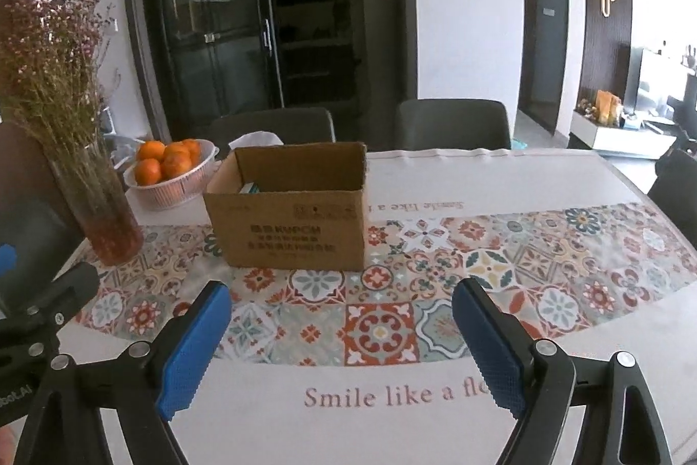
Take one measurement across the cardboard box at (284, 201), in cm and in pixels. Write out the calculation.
Actual size ≈ 20.7 cm
Edges: (284, 268), (285, 145)
Size in pixels = √((285 - 284)² + (268 - 145)²) = 123 px
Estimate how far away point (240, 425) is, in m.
0.282
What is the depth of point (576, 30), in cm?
193.5
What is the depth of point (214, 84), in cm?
165.9
